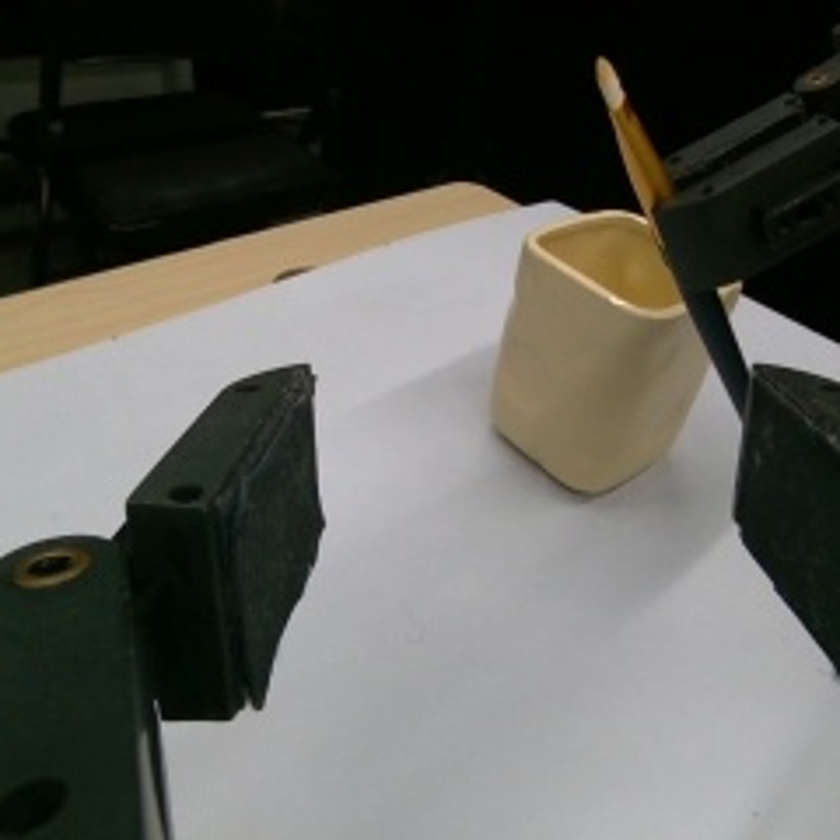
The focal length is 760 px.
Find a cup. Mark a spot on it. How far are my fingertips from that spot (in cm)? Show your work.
Where the fingertips would meet: pixel (550, 433), depth ≈ 11.2 cm
Cup: pixel (603, 362), depth ≈ 33.2 cm
Forward = object depth − fingertip depth = 33.2 − 11.2 = 22.0 cm
Right of the fingertips ≈ 4.3 cm
Down from the fingertips ≈ -2.7 cm
Distance = √(forward² + right² + down²) = √(22.0² + 4.3² + (-2.7)²) = 22.6 cm
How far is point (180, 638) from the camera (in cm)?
7.5
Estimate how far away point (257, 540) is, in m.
0.080
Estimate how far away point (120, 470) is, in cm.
35.2
